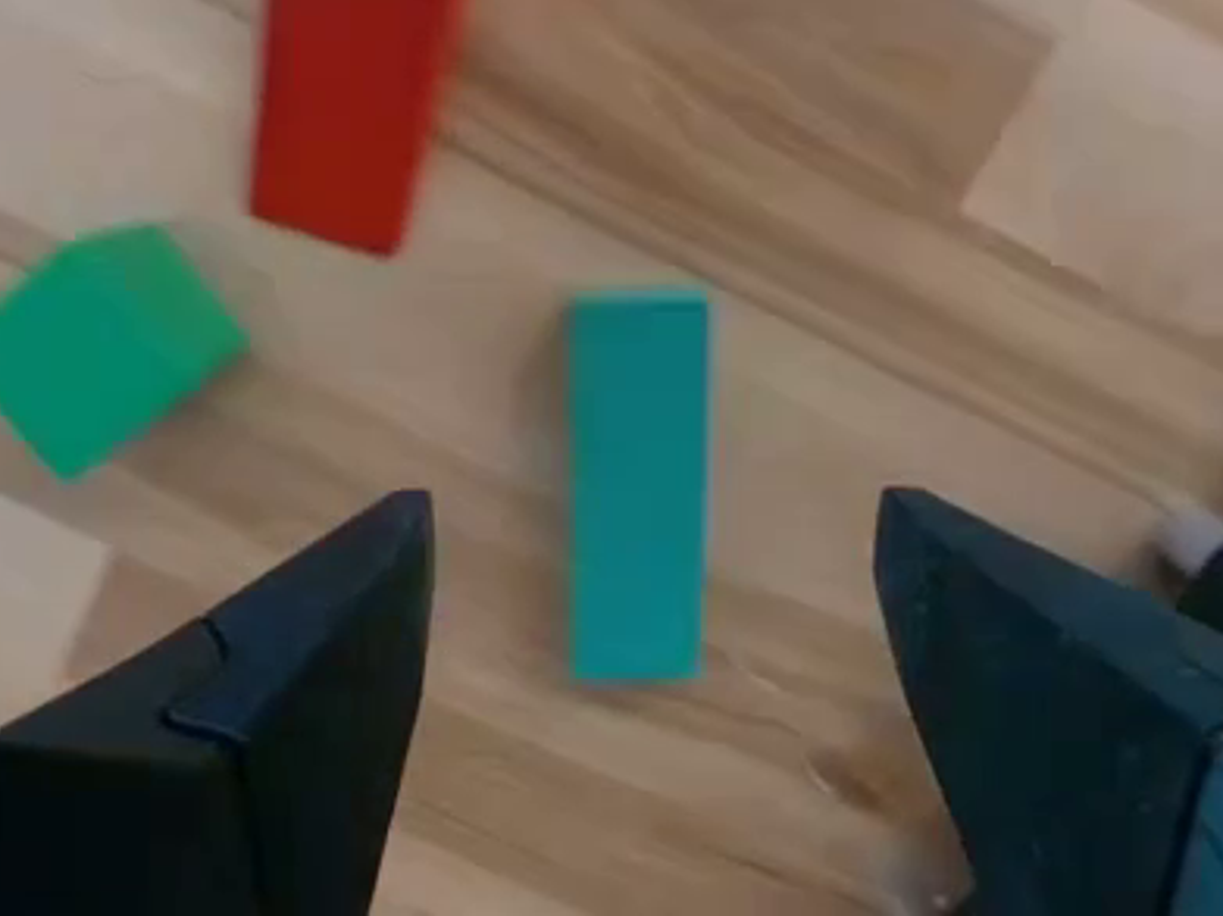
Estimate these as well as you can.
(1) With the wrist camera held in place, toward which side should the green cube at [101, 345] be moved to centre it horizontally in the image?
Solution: Right
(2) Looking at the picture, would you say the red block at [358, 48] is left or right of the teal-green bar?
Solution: Left
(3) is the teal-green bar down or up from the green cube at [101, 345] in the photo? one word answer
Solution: Down
